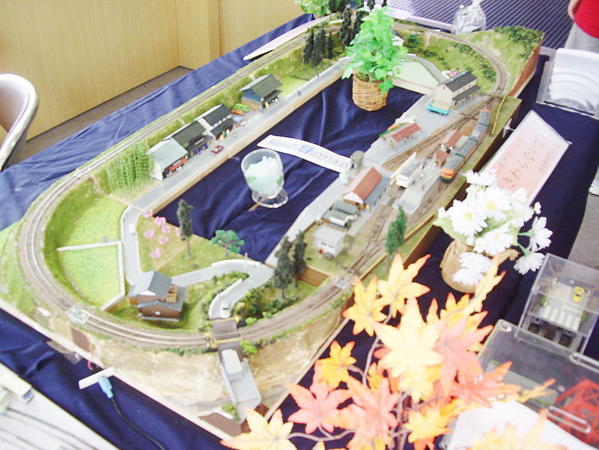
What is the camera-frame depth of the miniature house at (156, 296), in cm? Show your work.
Opposite edges: (127, 296), (185, 296)
Actual span parallel to the image plane ≈ 7.9 cm
Apparent span = 185 − 127 = 58 px
Focal length ≈ 660 px
Depth = focal length × actual span / apparent span = 660 × 7.9 / 58 = 89.9 cm
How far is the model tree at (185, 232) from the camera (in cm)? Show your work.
Opposite edges: (184, 199), (187, 257)
Actual span parallel to the image plane ≈ 7.9 cm
Apparent span = √((187 − 184)² + (257 − 199)²) = 58 px
Depth = focal length × actual span / apparent span = 660 × 7.9 / 58 = 89.9 cm
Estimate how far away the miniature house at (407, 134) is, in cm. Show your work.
Opposite edges: (389, 143), (419, 126)
Actual span parallel to the image plane ≈ 6.9 cm
Apparent span = √((419 − 389)² + (143 − 126)²) = 34 px
Depth = focal length × actual span / apparent span = 660 × 6.9 / 34 = 133.9 cm
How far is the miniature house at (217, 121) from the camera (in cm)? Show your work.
Opposite edges: (204, 130), (231, 111)
Actual span parallel to the image plane ≈ 6.4 cm
Apparent span = √((231 − 204)² + (130 − 111)²) = 33 px
Depth = focal length × actual span / apparent span = 660 × 6.4 / 33 = 128.0 cm
